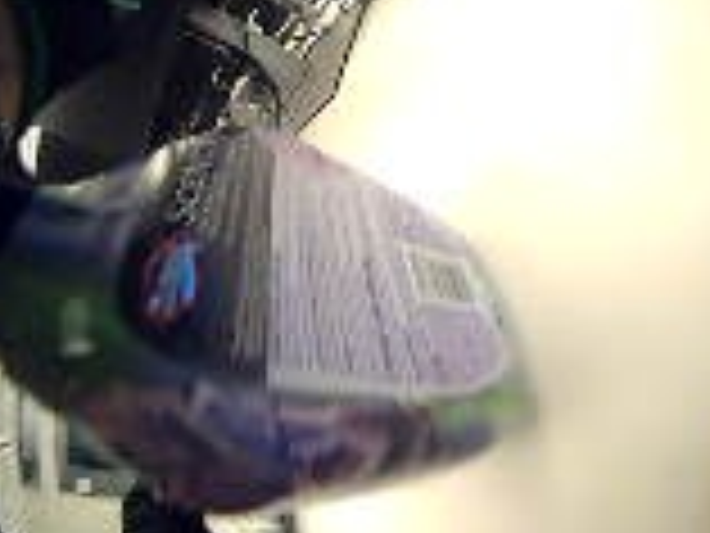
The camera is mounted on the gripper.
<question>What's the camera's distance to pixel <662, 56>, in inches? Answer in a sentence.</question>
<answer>The depth of pixel <662, 56> is 4.0 inches.</answer>
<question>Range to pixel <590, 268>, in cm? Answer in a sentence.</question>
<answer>Pixel <590, 268> is at a depth of 11.3 centimetres.</answer>
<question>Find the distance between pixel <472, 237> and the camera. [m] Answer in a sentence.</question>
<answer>From the viewpoint of this photo, pixel <472, 237> is 0.171 metres away.</answer>
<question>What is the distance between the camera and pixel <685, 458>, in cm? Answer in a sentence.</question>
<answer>Looking through the camera, pixel <685, 458> is about 6.4 centimetres away.</answer>
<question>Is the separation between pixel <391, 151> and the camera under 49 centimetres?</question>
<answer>yes</answer>
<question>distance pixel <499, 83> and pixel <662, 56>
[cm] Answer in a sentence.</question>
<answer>As the crow flies, pixel <499, 83> to pixel <662, 56> is 10.3 centimetres.</answer>
